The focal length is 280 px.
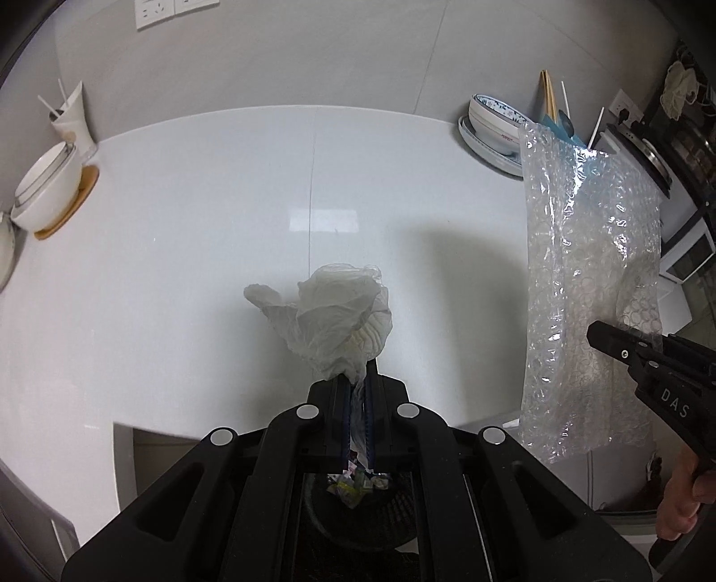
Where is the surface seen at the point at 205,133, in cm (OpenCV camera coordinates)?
(-25.9, -27.7, 36.7)

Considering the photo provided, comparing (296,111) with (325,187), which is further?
(296,111)

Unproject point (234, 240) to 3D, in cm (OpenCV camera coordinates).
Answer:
(-12.9, -5.8, 27.3)

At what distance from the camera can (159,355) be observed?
8.10 inches

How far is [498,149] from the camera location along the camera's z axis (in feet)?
1.350

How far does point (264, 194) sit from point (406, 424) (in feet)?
1.024

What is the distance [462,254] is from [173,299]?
321mm

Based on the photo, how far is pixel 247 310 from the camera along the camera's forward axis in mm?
240

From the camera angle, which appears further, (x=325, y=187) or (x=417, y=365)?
(x=325, y=187)

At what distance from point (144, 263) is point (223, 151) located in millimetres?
209

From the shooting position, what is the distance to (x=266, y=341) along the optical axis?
23.0 cm

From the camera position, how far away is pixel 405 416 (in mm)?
75

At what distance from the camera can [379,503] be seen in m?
0.588

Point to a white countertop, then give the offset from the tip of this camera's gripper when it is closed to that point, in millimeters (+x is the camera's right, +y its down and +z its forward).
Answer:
(188, 250), offset (-182, -82, 129)

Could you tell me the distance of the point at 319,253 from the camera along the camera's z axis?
0.279 m

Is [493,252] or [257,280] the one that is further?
[493,252]

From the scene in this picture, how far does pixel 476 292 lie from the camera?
286 millimetres

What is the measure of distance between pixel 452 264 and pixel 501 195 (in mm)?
199
